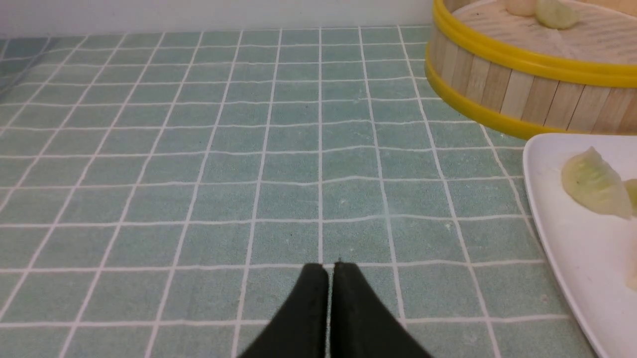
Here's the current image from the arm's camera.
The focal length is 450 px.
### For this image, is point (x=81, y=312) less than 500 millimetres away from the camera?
yes

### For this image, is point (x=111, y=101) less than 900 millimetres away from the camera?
yes

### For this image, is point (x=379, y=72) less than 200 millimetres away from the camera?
no

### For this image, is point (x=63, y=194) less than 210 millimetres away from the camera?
no

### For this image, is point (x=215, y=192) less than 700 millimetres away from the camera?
yes

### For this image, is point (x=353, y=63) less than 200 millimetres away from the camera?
no

